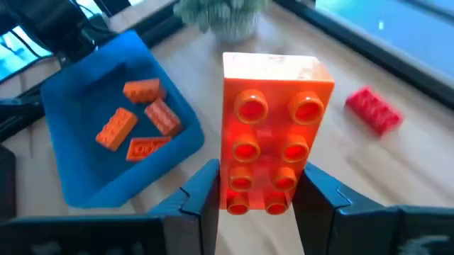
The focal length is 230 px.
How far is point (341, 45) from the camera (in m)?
0.38
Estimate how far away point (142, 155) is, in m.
0.34
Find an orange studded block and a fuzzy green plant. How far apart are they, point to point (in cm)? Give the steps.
Orange studded block: at (273, 131), depth ≈ 7.7 cm
Fuzzy green plant: at (220, 14), depth ≈ 33.5 cm
Difference in the image plane ≈ 17.0 cm
Depth difference = 33.5 - 7.7 = 25.8 cm
Straight-line distance = √(difference in the image plane² + depth difference²) = √(17.0² + 25.8²) = 30.9 cm
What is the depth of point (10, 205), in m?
0.35
